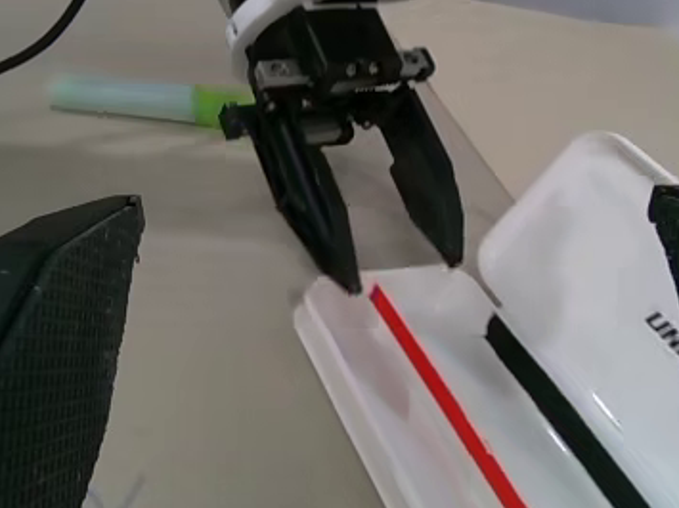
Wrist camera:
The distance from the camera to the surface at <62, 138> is 392 millimetres.
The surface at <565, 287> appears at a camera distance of 315 millimetres.
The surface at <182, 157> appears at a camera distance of 404 millimetres.
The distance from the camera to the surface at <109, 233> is 91 millimetres.
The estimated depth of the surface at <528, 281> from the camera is 327 millimetres.
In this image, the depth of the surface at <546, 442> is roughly 300 millimetres.
